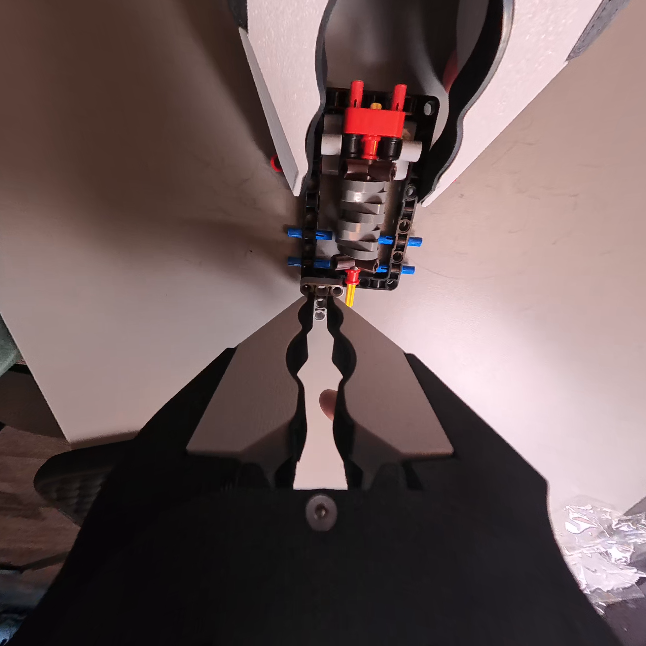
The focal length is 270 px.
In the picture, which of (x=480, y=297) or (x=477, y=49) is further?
(x=480, y=297)

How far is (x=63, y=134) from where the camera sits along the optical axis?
5.02 inches

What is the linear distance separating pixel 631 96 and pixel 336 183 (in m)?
0.134

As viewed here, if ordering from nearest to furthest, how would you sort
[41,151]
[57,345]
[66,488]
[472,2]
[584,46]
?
1. [584,46]
2. [472,2]
3. [41,151]
4. [57,345]
5. [66,488]

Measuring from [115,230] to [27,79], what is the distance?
0.065m

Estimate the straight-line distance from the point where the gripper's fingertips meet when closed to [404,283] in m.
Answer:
0.052

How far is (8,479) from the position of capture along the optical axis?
4.949ft

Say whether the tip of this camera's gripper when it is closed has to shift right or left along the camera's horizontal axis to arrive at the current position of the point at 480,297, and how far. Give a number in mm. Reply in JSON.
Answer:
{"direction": "right", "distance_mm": 99}

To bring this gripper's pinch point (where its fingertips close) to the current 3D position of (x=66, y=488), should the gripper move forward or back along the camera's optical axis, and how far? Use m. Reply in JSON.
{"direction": "forward", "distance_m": 0.085}

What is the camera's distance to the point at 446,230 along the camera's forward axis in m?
0.150

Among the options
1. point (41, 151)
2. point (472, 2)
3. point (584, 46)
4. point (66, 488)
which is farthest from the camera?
point (66, 488)

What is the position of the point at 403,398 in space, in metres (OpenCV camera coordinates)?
(0.023, 0.022, 0.077)

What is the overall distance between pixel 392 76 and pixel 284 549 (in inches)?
6.52

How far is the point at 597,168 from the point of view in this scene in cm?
13.4

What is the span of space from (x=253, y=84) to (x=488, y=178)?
0.120 metres

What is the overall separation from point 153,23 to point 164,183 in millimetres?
59

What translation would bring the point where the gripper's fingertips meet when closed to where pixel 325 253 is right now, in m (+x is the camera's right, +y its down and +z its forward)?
(0.002, -0.026, 0.003)

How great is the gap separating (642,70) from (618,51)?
1.4cm

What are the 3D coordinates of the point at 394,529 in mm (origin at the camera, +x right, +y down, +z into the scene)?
(12, 36, 47)

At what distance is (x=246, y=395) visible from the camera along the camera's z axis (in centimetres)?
7.8

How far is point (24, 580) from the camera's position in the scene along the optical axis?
2.132 meters

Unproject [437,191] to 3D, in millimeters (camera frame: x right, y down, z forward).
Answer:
(51, -58, 121)

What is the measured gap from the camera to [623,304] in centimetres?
17.2

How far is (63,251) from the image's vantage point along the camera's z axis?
6.11 inches

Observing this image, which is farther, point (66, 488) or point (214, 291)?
point (66, 488)

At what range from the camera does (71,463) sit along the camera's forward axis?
9.22 inches

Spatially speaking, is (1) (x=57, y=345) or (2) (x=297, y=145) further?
(1) (x=57, y=345)
